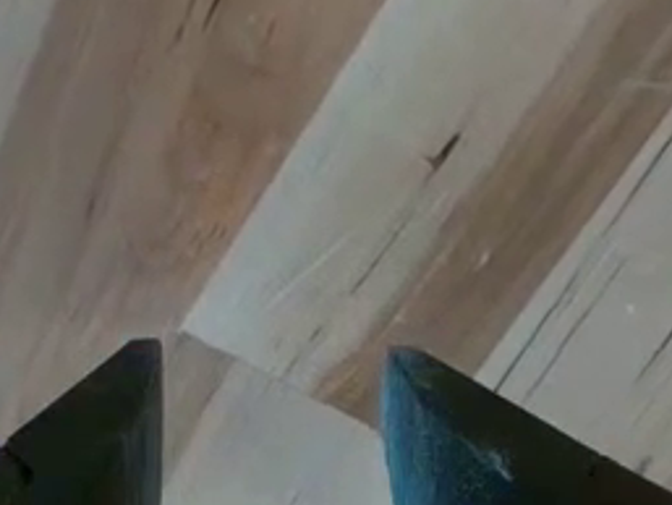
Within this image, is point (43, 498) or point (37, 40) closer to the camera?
point (43, 498)

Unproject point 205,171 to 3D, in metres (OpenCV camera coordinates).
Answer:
(-0.018, -0.011, 0.113)

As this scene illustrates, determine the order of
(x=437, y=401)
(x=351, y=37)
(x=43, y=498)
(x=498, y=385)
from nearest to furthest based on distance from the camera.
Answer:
1. (x=43, y=498)
2. (x=437, y=401)
3. (x=351, y=37)
4. (x=498, y=385)

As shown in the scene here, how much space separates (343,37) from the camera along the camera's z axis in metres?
0.11

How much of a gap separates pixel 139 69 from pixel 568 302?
0.07 meters

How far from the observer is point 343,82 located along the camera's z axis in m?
0.11

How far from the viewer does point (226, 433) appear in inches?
5.01

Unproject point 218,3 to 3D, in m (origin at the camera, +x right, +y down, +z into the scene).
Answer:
(-0.015, -0.032, 0.106)

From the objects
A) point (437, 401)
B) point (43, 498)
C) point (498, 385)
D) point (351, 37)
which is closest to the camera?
point (43, 498)

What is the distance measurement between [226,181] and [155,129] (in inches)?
0.47

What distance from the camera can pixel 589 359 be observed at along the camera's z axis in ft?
0.46

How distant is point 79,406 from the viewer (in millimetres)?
83

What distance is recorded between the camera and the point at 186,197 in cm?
11.4

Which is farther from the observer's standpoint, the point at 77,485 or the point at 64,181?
the point at 64,181

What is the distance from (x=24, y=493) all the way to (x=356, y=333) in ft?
0.23

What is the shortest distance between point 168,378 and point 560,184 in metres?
0.06

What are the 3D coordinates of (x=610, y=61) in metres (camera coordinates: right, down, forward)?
(0.037, -0.026, 0.123)

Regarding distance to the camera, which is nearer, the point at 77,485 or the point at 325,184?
the point at 77,485

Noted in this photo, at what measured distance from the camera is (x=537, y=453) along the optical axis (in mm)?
79

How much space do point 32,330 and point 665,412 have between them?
10.1 cm

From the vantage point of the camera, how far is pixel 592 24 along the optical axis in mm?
120

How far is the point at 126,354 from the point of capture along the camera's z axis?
10.0 centimetres
